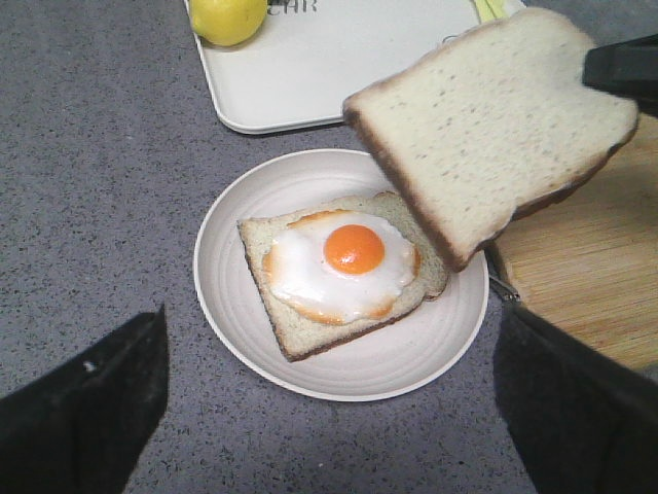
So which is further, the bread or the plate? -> the plate
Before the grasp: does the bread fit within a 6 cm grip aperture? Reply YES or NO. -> NO
